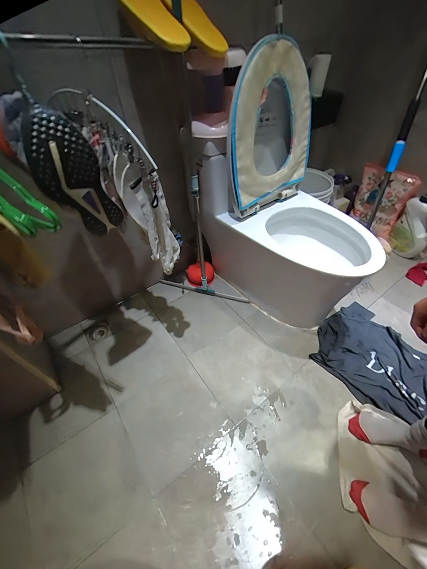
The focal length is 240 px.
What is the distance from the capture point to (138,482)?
70.2 centimetres

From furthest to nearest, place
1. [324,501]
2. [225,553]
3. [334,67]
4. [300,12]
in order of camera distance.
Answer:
[334,67], [300,12], [324,501], [225,553]

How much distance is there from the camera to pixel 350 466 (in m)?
0.699

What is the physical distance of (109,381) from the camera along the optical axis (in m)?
0.905

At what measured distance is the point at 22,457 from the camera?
2.540 ft

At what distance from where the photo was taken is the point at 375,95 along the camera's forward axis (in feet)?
4.093

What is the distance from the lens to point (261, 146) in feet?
2.856

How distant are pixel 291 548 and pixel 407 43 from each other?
6.642 ft

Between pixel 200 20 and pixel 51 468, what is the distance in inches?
54.23

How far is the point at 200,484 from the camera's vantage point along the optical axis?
2.279 ft

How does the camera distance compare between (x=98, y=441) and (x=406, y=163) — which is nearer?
(x=98, y=441)

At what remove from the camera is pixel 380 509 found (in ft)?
2.017

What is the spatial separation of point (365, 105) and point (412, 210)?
1.996 feet

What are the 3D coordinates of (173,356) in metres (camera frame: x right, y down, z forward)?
(-0.163, 0.292, 0.969)

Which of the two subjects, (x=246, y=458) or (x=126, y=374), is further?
(x=126, y=374)

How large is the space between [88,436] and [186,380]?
35.2cm

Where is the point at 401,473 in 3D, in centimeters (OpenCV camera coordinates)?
(53.3, 53.5, 68.1)

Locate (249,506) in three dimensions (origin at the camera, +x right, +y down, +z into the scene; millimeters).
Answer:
(97, 609, 658)

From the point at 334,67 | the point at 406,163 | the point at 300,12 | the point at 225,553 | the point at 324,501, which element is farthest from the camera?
the point at 406,163

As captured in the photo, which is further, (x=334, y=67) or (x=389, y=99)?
(x=389, y=99)

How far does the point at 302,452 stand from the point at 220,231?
2.616ft

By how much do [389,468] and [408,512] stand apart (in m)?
0.097

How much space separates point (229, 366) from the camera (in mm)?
925
